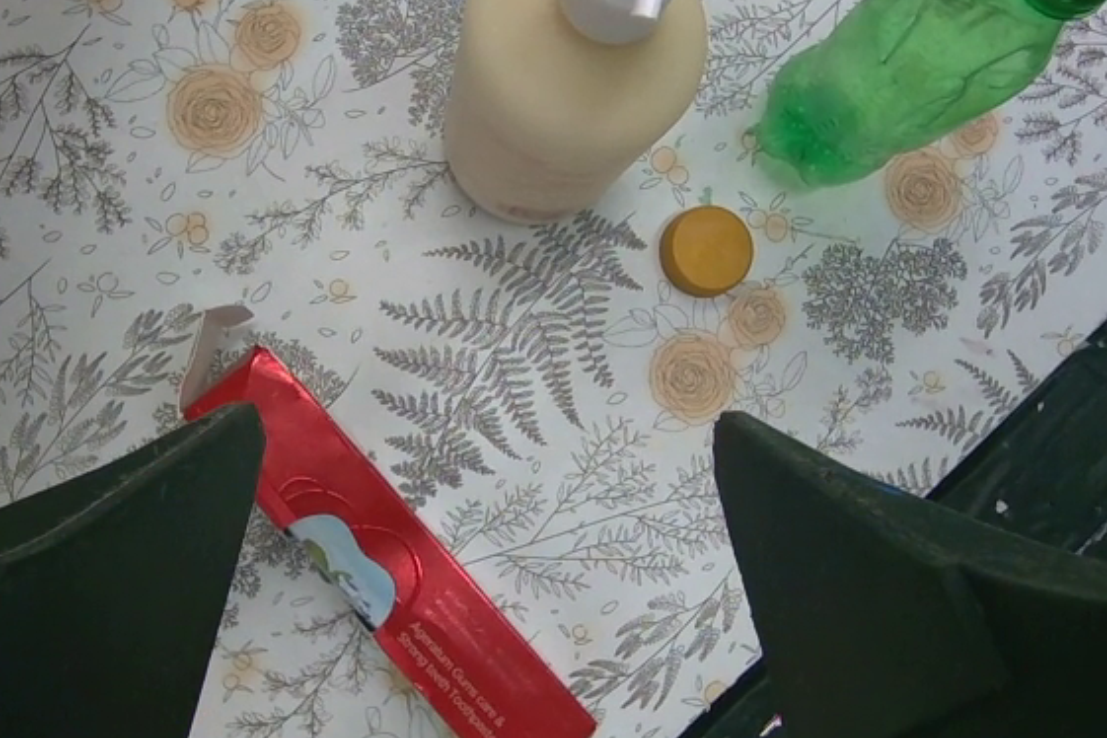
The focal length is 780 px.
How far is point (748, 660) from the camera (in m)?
0.338
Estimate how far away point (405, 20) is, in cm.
34.2
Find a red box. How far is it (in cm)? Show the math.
Location: (399, 594)
Opposite edges: (335, 585), (414, 516)
Apparent span = sqrt((414 - 335)**2 + (585 - 516)**2) = 105 px
Real span ~ 3.6 cm
Depth = focal length * real span / apparent span = 780 * 3.6 / 105 = 26.7 cm
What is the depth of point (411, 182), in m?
0.336
